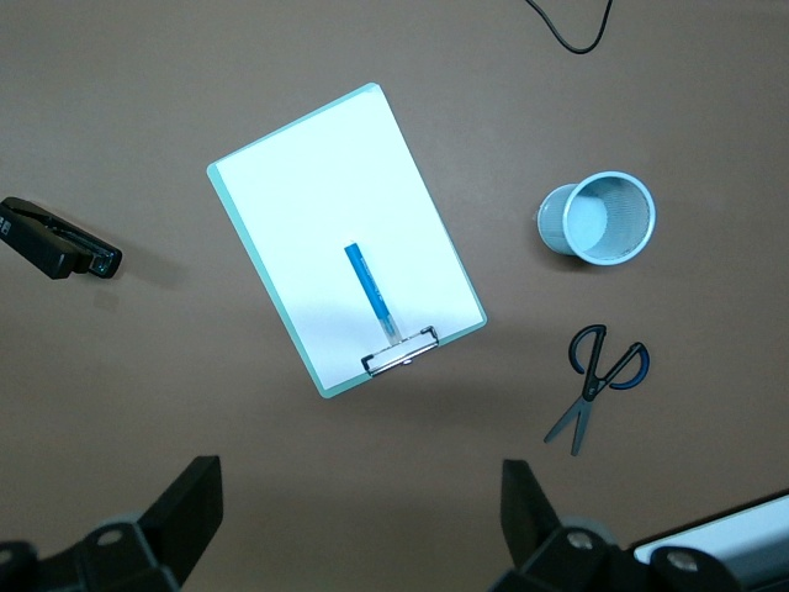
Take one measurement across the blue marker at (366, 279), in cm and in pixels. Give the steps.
Physical span ≈ 12.8 cm
Opposite edges: (349, 245), (397, 343)
Span in the image = sqrt((397 - 349)^2 + (343 - 245)^2) = 109 px
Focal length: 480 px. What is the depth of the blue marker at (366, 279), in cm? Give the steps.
Distance from the camera = focal length * physical span / span in the image = 480 * 12.8 / 109 = 56.4 cm
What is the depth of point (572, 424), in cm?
58.2
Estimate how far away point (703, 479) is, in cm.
58.7
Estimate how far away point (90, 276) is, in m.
0.57
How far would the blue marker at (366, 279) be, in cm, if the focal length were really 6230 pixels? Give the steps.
Distance from the camera = focal length * physical span / span in the image = 6230 * 12.8 / 109 = 731.6 cm
